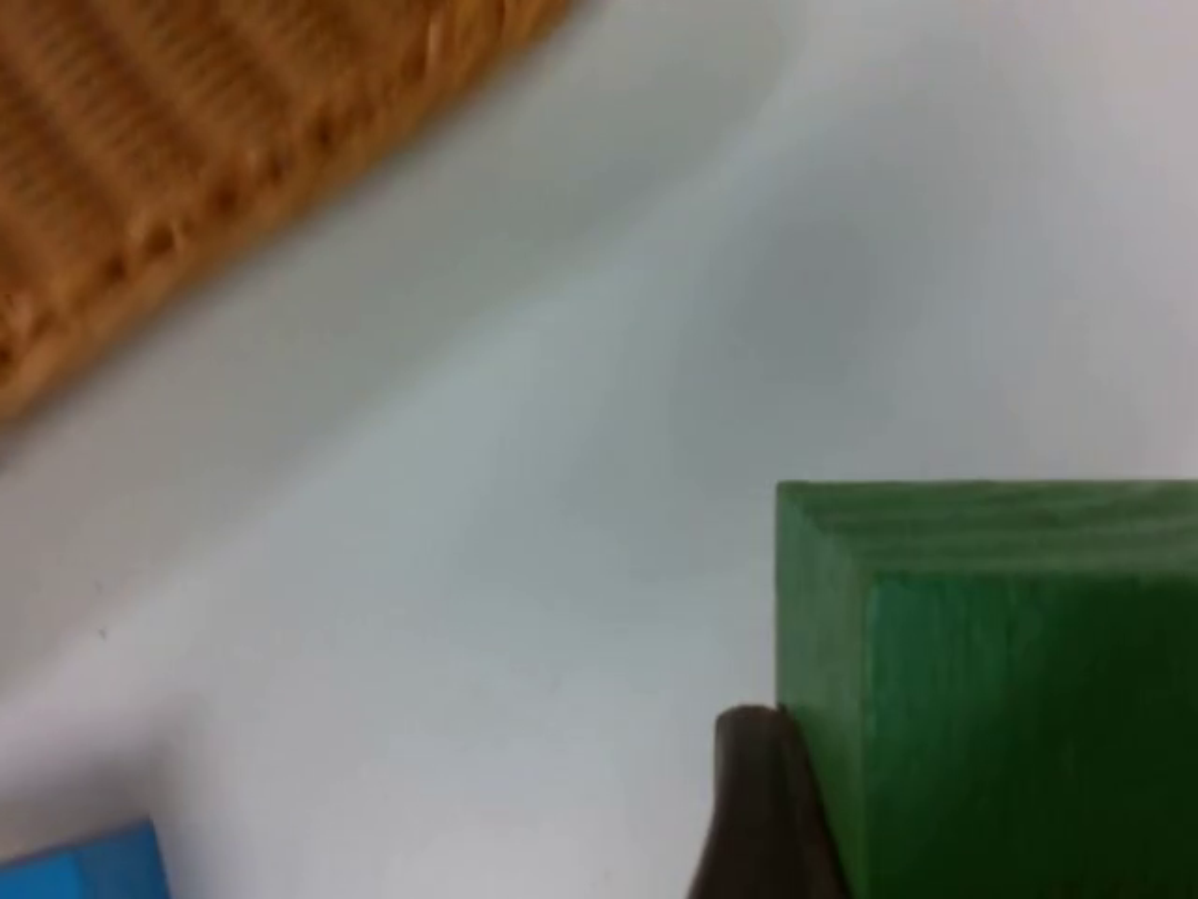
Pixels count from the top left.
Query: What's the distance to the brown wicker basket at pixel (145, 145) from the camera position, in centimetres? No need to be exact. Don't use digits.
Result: Twenty-seven centimetres.
